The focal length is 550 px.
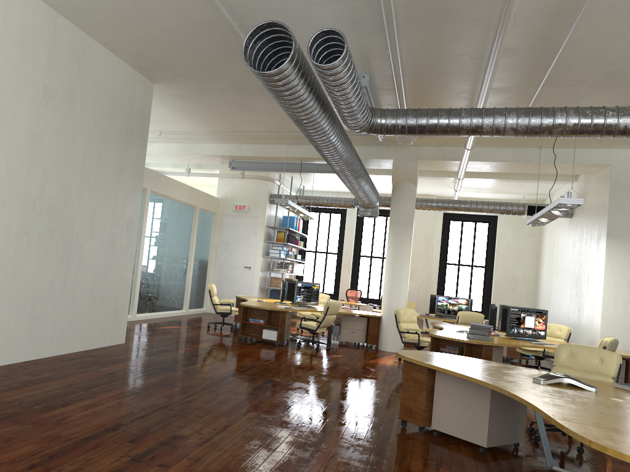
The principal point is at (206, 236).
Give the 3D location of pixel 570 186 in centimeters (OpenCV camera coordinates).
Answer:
(893, -122, 1339)

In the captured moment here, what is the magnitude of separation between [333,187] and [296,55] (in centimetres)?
1339

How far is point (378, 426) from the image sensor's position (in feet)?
18.3

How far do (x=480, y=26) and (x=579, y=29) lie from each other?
102 centimetres

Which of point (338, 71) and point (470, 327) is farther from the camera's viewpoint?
point (470, 327)

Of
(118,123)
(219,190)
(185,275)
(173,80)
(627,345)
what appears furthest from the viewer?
(219,190)

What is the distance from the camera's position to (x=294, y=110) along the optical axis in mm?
6268

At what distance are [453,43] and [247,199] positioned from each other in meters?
10.0

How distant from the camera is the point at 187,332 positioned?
37.5 feet

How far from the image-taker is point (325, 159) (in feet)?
29.3

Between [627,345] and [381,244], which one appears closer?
[627,345]

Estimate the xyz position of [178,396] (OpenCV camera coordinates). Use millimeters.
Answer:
(-304, 1745, 5941)

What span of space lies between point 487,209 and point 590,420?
1125cm

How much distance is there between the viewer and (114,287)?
8.68 meters

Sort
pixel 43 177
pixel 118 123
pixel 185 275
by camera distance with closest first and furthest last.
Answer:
pixel 43 177, pixel 118 123, pixel 185 275

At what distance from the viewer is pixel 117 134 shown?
8436 millimetres

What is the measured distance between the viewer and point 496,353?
340 inches

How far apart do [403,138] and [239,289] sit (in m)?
7.25

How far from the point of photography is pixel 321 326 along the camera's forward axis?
10.6 m

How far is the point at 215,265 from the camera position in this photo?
16599 millimetres

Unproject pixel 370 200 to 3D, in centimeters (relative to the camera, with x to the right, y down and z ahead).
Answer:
(393, -84, 1301)

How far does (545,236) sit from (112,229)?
13459mm

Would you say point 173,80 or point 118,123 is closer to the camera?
point 118,123
